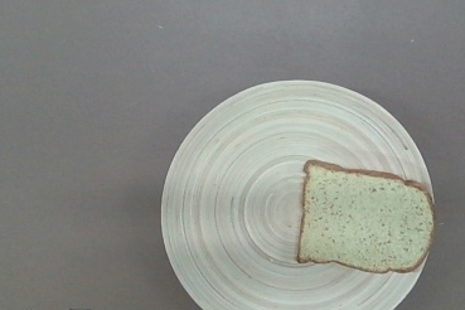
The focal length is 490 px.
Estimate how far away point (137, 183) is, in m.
0.569
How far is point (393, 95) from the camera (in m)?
0.549
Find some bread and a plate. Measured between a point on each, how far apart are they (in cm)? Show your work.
Bread: at (368, 221), depth ≈ 52.1 cm
Plate: at (233, 182), depth ≈ 55.1 cm
Difference in the image plane ≈ 15.1 cm
Depth difference = 55.1 − 52.1 = 3.0 cm
Straight-line distance = √(difference in the image plane² + depth difference²) = √(15.1² + 3.0²) = 15.4 cm
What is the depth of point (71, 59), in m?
0.552
